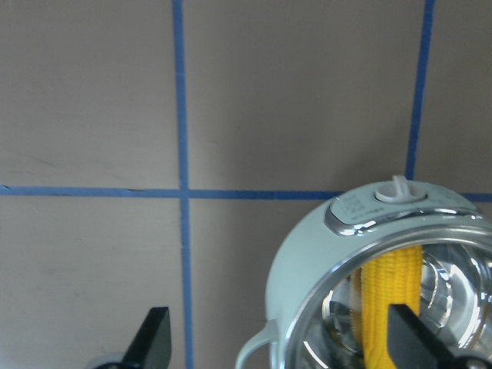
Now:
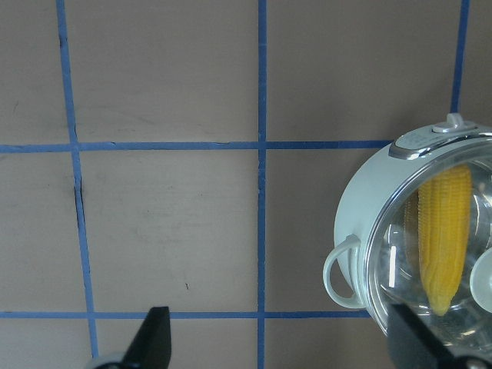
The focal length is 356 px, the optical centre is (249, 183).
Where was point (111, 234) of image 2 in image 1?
[11, 290]
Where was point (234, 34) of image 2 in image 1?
[146, 61]
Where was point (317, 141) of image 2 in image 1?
[249, 190]
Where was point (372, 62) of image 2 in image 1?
[315, 98]
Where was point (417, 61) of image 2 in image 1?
[369, 98]
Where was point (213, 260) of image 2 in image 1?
[131, 323]
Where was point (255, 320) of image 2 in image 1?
out of view
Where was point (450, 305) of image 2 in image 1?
out of view
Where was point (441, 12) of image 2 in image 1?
[399, 40]
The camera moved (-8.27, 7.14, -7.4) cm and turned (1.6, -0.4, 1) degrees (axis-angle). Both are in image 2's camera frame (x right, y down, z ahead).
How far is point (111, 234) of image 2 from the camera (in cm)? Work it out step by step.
Same point in image 1: (11, 290)
Lens distortion: small
Corrected for the turn = (11, 290) rotated by (-1.6, 0.4, -1) degrees = (14, 305)
Parallax in x = 14 − 111 = -97 px
Pixels from centre = 14 − 249 = -235 px
Depth = (focal length × move right − pixels from centre × move ahead) ÷ parallax = (356 × (-8.27) − (-235) × (-7.4)) ÷ (-97) = (-2944.12 − 1739) ÷ (-97) = -4683.12 ÷ (-97) = 48.3 cm
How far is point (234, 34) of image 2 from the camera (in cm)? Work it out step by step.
Same point in image 1: (146, 61)
Lens distortion: small
Corrected for the turn = (146, 61) rotated by (-1.6, 0.4, -1) degrees = (148, 74)
Parallax in x = 148 − 234 = -86 px
Pixels from centre = 148 − 249 = -101 px
Depth = (focal length × move right − pixels from centre × move ahead) ÷ parallax = (356 × (-8.27) − (-101) × (-7.4)) ÷ (-86) = (-2944.12 − 747.4) ÷ (-86) = -3691.52 ÷ (-86) = 42.9 cm
